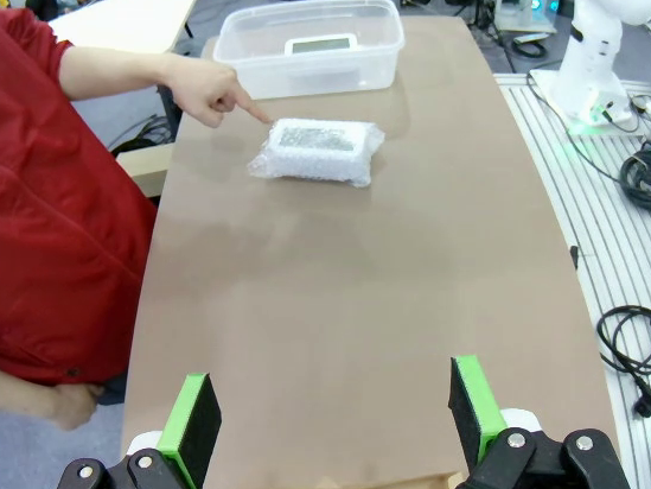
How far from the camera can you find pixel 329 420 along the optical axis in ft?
1.479

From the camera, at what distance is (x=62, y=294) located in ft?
1.698

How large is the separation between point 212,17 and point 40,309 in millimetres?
2915

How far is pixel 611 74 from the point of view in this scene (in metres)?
0.753

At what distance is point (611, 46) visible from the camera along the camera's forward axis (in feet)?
2.234

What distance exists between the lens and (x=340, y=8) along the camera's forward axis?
776mm

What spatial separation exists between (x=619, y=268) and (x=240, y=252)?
0.652 metres

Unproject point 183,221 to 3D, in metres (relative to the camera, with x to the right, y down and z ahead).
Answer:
(-0.213, -0.035, 0.621)

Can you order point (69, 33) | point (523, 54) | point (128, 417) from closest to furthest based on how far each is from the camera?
point (128, 417) < point (69, 33) < point (523, 54)

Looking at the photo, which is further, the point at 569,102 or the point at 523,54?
the point at 523,54

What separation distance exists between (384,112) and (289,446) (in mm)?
543

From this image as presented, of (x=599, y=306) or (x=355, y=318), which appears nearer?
(x=355, y=318)

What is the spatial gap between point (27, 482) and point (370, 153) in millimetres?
1737

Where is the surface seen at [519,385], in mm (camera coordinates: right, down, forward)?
(226, 162, 448)

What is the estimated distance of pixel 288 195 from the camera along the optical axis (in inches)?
24.69

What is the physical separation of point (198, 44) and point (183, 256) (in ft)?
7.433

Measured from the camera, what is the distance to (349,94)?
0.742 metres

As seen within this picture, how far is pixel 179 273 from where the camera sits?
57.1cm

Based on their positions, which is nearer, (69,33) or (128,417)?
(128,417)

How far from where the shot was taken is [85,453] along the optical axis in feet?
4.244

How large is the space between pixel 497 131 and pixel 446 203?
0.191 meters

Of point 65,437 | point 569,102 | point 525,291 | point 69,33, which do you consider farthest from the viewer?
point 65,437

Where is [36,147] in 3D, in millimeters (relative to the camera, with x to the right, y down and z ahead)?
(-385, -131, 474)
